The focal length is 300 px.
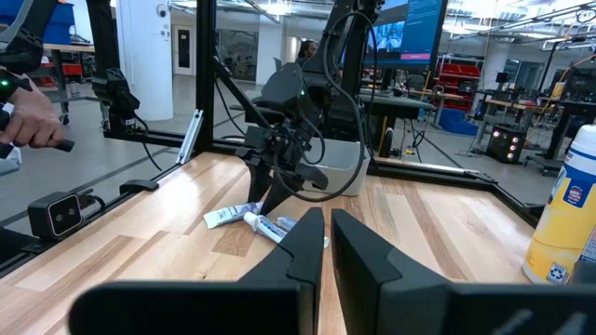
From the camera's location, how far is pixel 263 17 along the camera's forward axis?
4.299 metres

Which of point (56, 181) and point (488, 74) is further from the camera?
point (488, 74)

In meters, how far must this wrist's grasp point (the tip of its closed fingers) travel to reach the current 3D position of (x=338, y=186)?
0.502

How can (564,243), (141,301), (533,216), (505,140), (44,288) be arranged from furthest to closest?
(505,140) → (533,216) → (564,243) → (44,288) → (141,301)

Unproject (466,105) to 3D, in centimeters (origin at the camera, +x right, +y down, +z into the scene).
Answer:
(263.2, -99.4, 472.6)

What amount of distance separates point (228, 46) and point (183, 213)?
442.9 centimetres

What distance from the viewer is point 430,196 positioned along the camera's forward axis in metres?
0.665

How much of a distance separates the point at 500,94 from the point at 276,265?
16.575 ft

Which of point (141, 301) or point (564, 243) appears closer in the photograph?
point (141, 301)

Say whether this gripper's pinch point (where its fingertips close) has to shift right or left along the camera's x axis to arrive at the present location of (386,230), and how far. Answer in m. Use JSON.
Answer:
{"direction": "right", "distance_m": 0.133}

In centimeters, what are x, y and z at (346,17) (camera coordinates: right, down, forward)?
(8.9, -27.8, 55.3)

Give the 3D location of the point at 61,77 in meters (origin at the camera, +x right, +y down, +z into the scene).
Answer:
(-2.546, -0.981, 3.221)

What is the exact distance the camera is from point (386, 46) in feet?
3.901

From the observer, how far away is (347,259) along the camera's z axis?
80mm

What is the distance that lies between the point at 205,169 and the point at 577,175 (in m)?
0.631

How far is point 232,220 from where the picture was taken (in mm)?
467

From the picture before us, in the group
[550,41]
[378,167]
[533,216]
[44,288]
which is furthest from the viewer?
[550,41]

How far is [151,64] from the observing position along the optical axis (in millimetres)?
3411

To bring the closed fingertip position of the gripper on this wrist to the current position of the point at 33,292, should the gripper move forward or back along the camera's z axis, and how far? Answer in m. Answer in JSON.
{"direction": "forward", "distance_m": 0.187}

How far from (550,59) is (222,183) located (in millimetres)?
5559

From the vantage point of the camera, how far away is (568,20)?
169.16 inches

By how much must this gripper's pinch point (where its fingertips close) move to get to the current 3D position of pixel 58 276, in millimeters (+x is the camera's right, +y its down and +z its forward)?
(-268, 97, 211)

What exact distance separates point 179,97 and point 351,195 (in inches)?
155.81

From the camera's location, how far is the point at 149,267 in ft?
1.150

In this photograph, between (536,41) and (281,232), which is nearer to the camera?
(281,232)

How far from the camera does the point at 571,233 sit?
1.176 ft

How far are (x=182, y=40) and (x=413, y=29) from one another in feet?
12.960
